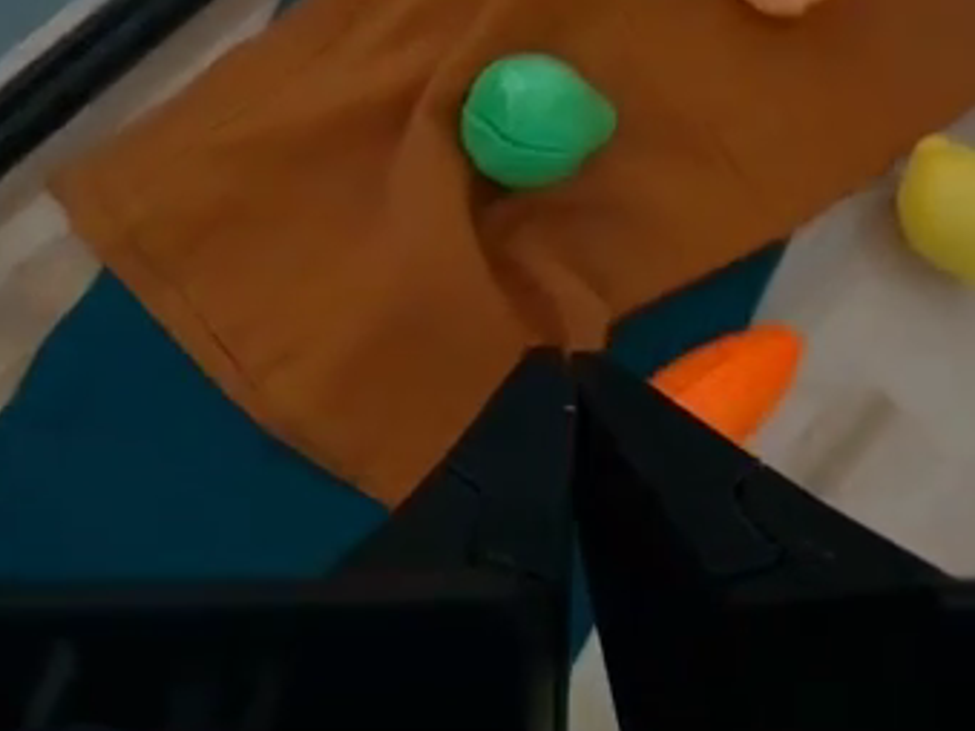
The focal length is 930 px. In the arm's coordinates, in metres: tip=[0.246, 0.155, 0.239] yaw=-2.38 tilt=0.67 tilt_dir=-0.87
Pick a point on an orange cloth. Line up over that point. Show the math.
Orange cloth: pixel (355, 277)
Going straight down, the gripper lands at: (486, 507)
Offset right in the picture ~ -0.050 m
Offset up in the picture ~ 0.082 m
Picture right, in the arm's axes = (cos(yaw), sin(yaw)) = (cos(-2.38), sin(-2.38)) = (-0.724, -0.690)
Picture up, in the arm's axes = (-sin(yaw), cos(yaw)) = (0.690, -0.724)
Move = offset right * picture right + offset up * picture up = -0.050 * (-0.724, -0.690) + 0.082 * (0.690, -0.724) = (0.093, -0.025) m
Target = tip + move = (0.246, 0.155) + (0.093, -0.025) = (0.339, 0.130) m
Distance to move = sqrt(0.093**2 + (-0.025)**2) = 0.096 m
Already lined up (within 0.02 m)? 0.096 >= 0.02, so no
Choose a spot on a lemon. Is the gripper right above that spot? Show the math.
Lemon: pixel (956, 194)
Going straight down, the gripper lands at: (486, 507)
Offset right in the picture ~ 0.173 m
Offset up in the picture ~ 0.111 m
Picture right, in the arm's axes = (cos(yaw), sin(yaw)) = (cos(-2.38), sin(-2.38)) = (-0.724, -0.690)
Picture up, in the arm's axes = (-sin(yaw), cos(yaw)) = (0.690, -0.724)
Move = offset right * picture right + offset up * picture up = 0.173 * (-0.724, -0.690) + 0.111 * (0.690, -0.724) = (-0.049, -0.200) m
Target = tip + move = (0.246, 0.155) + (-0.049, -0.200) = (0.197, -0.045) m
Distance to move = sqrt((-0.049)**2 + (-0.200)**2) = 0.206 m
Lined up (within 0.02 m)? 0.206 >= 0.02, so no
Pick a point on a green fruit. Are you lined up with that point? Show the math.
Green fruit: pixel (533, 113)
Going straight down, the gripper lands at: (486, 507)
Offset right in the picture ~ 0.014 m
Offset up in the picture ~ 0.135 m
Picture right, in the arm's axes = (cos(yaw), sin(yaw)) = (cos(-2.38), sin(-2.38)) = (-0.724, -0.690)
Picture up, in the arm's axes = (-sin(yaw), cos(yaw)) = (0.690, -0.724)
Move = offset right * picture right + offset up * picture up = 0.014 * (-0.724, -0.690) + 0.135 * (0.690, -0.724) = (0.083, -0.107) m
Target = tip + move = (0.246, 0.155) + (0.083, -0.107) = (0.329, 0.048) m
Distance to move = sqrt(0.083**2 + (-0.107)**2) = 0.135 m
Lined up (within 0.02 m)? 0.135 >= 0.02, so no
